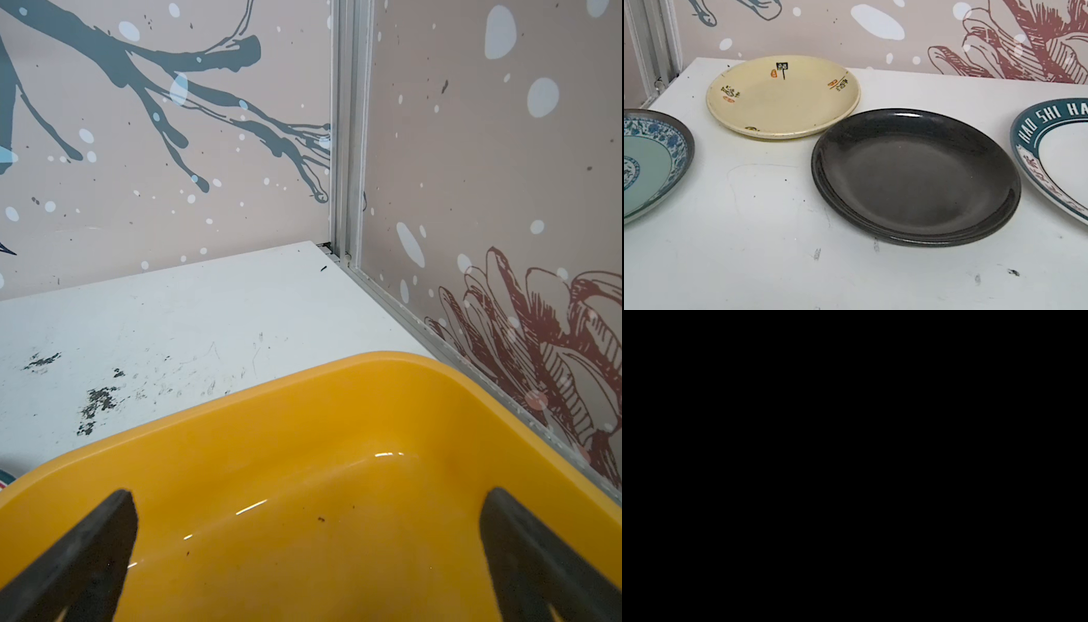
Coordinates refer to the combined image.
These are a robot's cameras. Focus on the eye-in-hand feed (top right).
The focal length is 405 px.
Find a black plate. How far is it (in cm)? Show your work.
Pixel: (915, 175)
Opposite edges: (811, 172), (1020, 182)
Size in the image = sqrt((1020 - 811)**2 + (182 - 172)**2) = 209 px
True size ~ 14.9 cm
Depth = focal length * true size / size in the image = 405 * 14.9 / 209 = 28.9 cm
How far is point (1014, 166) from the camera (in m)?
0.300
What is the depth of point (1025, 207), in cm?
29.3
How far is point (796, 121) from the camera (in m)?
0.385
